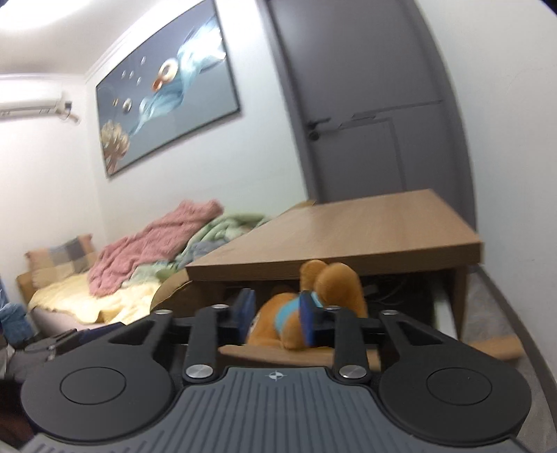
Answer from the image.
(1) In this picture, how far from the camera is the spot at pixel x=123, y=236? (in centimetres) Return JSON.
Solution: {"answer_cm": 212.1}
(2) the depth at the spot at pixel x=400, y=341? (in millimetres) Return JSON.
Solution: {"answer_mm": 68}
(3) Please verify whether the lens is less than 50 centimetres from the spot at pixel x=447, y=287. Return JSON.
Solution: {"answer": true}
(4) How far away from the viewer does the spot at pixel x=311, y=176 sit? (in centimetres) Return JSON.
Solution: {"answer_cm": 138.5}
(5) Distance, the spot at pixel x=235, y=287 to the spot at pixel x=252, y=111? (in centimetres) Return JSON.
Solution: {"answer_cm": 126.7}
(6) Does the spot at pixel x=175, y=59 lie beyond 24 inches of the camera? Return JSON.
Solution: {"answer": true}
